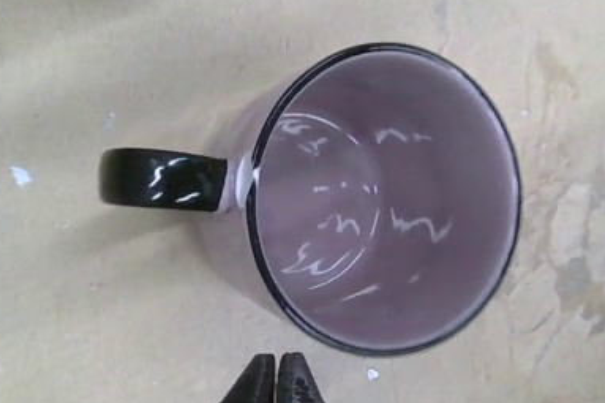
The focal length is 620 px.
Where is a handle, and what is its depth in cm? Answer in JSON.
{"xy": [138, 177], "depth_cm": 15.8}
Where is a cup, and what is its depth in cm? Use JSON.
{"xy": [359, 193], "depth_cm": 24.9}
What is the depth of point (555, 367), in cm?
32.0
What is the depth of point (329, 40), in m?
0.254
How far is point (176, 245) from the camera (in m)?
0.238
